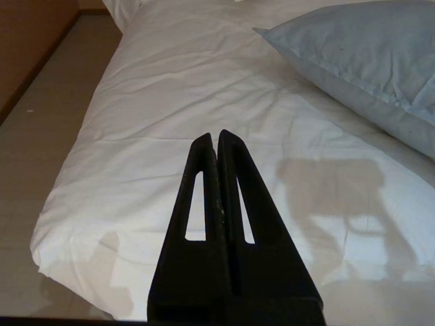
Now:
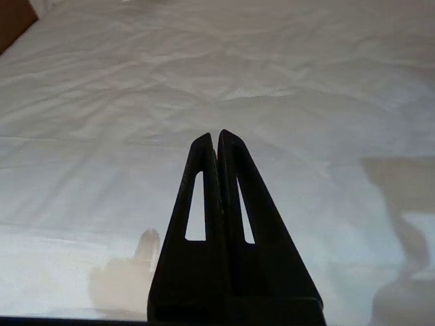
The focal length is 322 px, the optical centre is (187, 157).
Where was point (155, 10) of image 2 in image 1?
[256, 10]
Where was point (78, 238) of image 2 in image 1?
[309, 243]
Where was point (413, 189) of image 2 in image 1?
out of view
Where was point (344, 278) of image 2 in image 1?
out of view
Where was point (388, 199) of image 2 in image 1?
out of view
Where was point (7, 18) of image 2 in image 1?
[49, 19]
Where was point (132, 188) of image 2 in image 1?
[346, 191]
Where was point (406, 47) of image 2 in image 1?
out of view
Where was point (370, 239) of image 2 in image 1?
out of view
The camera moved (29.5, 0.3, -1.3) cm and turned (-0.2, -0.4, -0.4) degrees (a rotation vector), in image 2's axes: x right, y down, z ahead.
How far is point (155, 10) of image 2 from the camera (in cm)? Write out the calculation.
Match in image 1: (256, 10)
Lens distortion: small
Without the rotation = (256, 10) rotated by (0.2, 0.4, 0.4) degrees = (259, 9)
Parallax in x = 259 − 155 = 104 px
Pixels from centre = 259 − 187 = 72 px
Depth = (focal length × move right − pixels from centre × move ahead) ÷ parallax = (322 × 29.5 − 72 × (-1.3)) ÷ 104 = (9499 − (-93.6)) ÷ 104 = 9592.6 ÷ 104 = 92.2 cm
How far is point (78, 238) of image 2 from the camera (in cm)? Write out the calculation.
Match in image 1: (309, 243)
Lens distortion: small
Without the rotation = (309, 243) rotated by (0.2, 0.4, 0.4) degrees = (311, 243)
Parallax in x = 311 − 78 = 233 px
Pixels from centre = 311 − 187 = 124 px
Depth = (focal length × move right − pixels from centre × move ahead) ÷ parallax = (322 × 29.5 − 124 × (-1.3)) ÷ 233 = (9499 − (-161.2)) ÷ 233 = 9660.2 ÷ 233 = 41.5 cm
